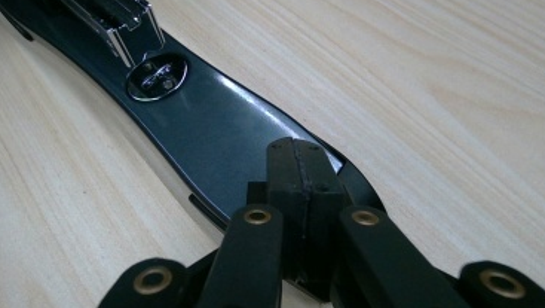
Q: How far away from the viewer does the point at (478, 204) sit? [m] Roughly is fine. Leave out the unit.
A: 0.13
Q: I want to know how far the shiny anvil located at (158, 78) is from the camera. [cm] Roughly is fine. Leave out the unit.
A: 13
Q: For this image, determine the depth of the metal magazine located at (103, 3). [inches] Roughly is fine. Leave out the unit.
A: 5
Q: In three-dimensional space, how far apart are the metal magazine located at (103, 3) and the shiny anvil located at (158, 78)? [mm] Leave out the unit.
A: 33
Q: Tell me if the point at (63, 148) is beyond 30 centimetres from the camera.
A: No.
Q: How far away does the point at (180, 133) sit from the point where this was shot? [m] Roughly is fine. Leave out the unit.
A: 0.12
